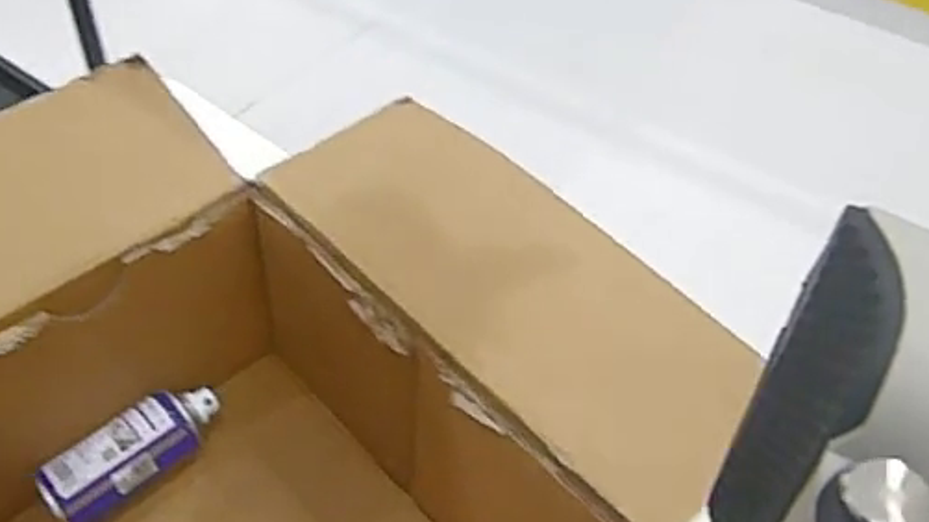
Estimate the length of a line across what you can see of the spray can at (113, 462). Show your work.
True size ~ 11.3 cm
Edge pixels: (49, 509), (211, 391)
Size in pixels = sqrt((211 - 49)**2 + (509 - 391)**2) = 200 px
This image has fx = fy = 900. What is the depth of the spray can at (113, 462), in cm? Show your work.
Distance = focal length * true size / size in pixels = 900 * 11.3 / 200 = 50.9 cm
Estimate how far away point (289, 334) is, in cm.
58.1
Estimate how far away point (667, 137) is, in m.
1.710
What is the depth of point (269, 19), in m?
2.007
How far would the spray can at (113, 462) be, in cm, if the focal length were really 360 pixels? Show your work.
Distance = focal length * true size / size in pixels = 360 * 11.3 / 200 = 20.3 cm
